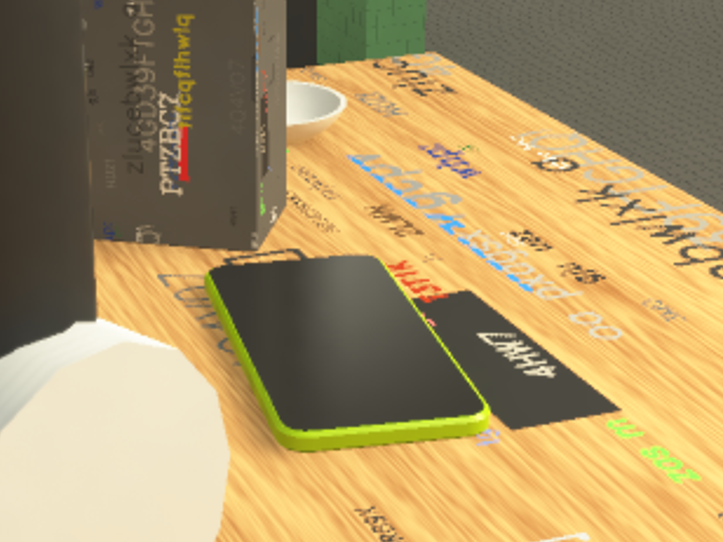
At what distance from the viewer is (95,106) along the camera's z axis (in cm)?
80.5

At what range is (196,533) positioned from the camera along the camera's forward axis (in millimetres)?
393

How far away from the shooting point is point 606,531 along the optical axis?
604 millimetres

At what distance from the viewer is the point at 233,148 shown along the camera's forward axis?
0.801 metres

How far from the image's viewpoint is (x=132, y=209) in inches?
32.28

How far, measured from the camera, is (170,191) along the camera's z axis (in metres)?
0.813

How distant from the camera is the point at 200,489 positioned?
390 millimetres

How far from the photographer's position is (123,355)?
0.361 meters

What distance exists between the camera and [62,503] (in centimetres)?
35.8
